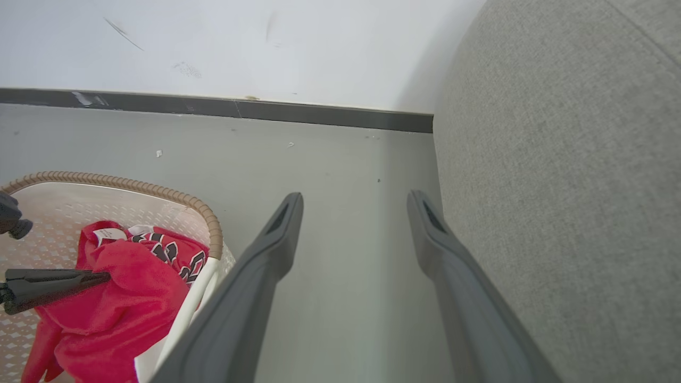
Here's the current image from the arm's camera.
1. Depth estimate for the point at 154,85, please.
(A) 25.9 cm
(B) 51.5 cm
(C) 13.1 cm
(B) 51.5 cm
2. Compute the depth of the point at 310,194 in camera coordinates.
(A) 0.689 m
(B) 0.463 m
(B) 0.463 m
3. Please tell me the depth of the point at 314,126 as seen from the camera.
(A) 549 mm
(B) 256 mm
(A) 549 mm
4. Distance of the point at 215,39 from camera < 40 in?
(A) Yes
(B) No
(A) Yes
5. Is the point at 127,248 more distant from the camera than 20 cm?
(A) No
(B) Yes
(B) Yes
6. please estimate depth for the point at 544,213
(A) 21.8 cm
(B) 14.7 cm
(B) 14.7 cm
